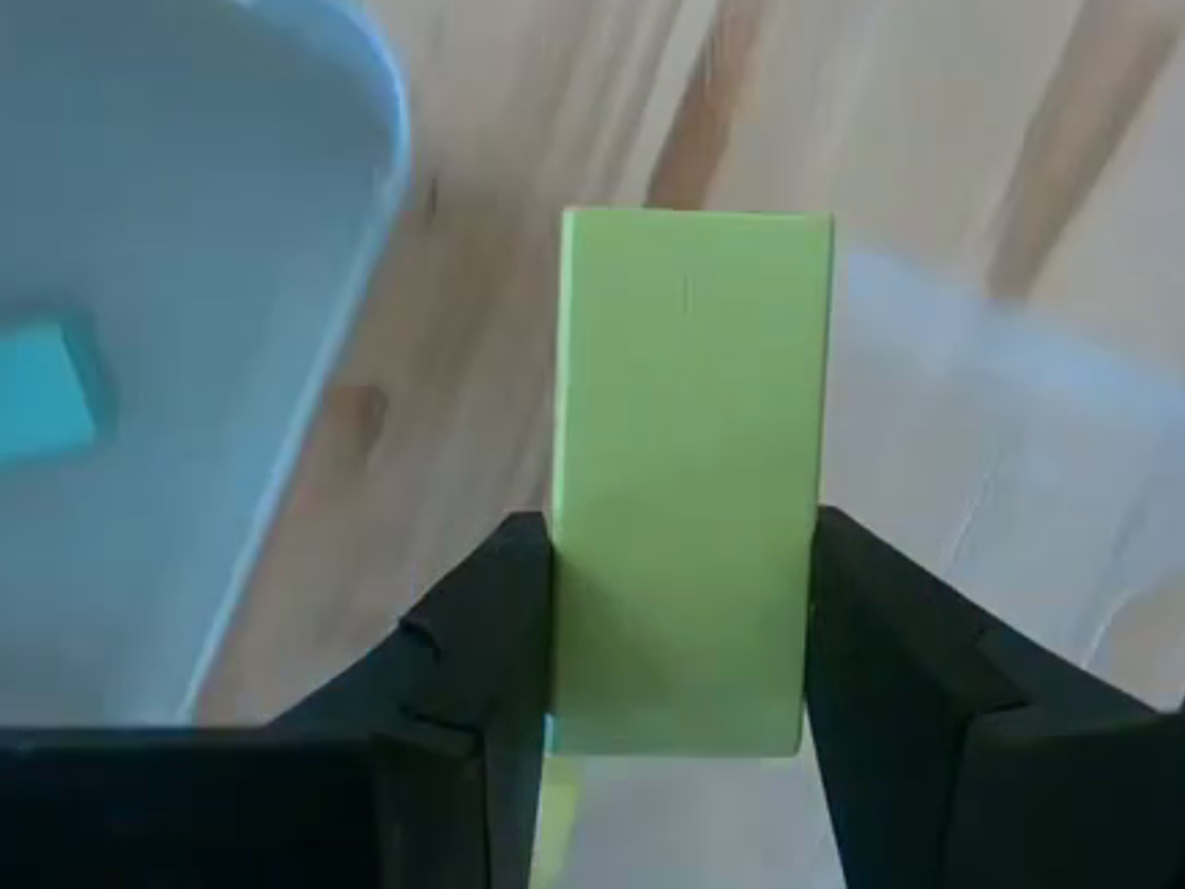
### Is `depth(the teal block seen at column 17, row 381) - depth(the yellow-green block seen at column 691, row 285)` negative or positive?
Positive.

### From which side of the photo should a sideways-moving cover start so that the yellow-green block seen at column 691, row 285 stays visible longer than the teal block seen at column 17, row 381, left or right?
Left.

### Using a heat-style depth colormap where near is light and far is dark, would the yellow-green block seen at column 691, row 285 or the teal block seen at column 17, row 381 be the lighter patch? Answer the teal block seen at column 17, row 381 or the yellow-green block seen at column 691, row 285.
The yellow-green block.

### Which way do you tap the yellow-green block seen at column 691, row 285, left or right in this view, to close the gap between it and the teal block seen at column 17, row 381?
Left.

